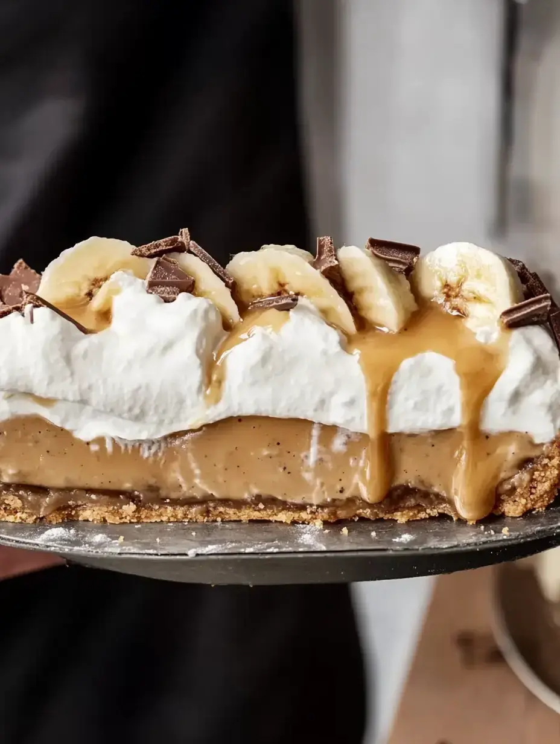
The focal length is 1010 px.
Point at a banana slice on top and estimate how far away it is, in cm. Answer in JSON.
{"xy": [288, 281], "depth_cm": 27.5}
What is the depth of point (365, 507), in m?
0.28
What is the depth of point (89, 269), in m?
0.28
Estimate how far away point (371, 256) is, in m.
0.27
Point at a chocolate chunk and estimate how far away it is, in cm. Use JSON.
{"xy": [44, 304], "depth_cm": 26.5}
